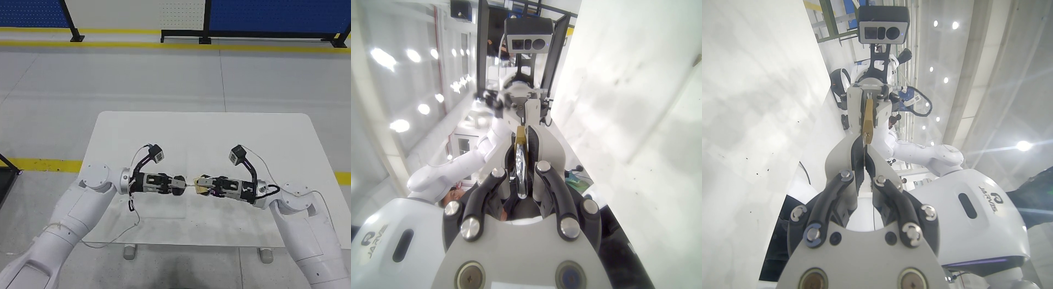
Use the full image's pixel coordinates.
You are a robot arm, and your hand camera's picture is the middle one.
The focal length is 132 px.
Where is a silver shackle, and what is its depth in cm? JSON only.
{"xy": [520, 166], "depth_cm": 10.1}
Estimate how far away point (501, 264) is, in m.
0.05
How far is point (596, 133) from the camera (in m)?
0.29
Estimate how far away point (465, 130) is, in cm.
561.0
